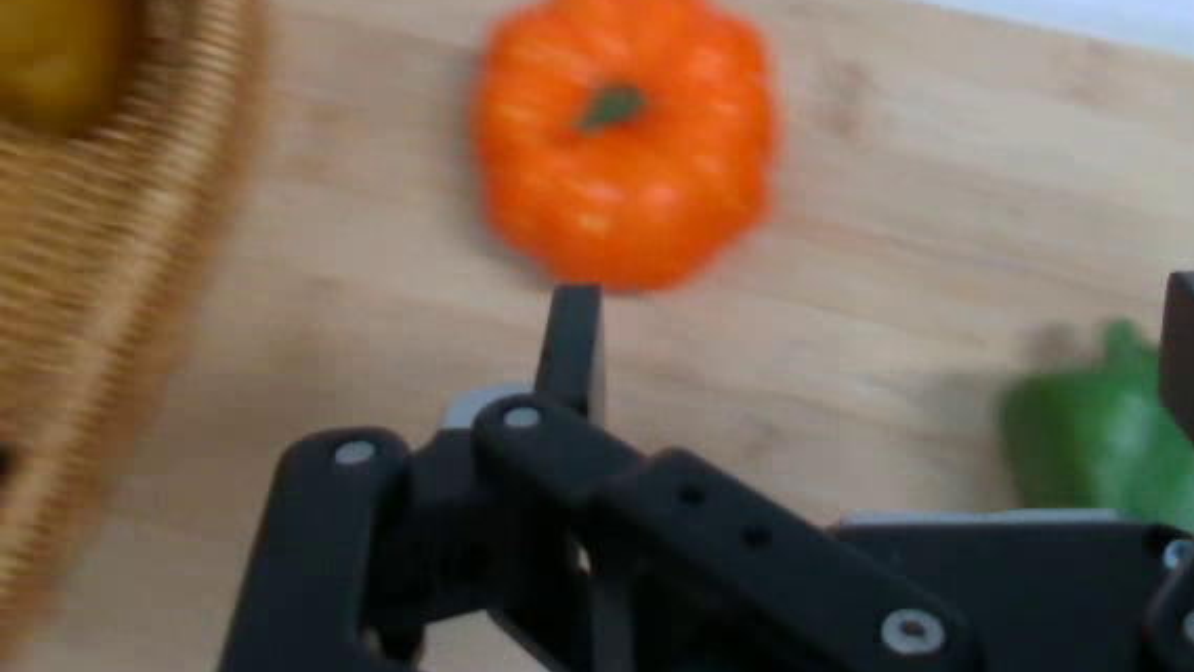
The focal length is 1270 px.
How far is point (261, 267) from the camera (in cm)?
34.7
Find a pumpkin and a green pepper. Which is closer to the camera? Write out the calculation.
Pumpkin: at (624, 129), depth: about 30.1 cm
Green pepper: at (1096, 439), depth: about 26.4 cm
Depths: 26.4 < 30.1
Answer: green pepper
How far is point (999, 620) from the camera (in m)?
0.10
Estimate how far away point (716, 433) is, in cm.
32.9
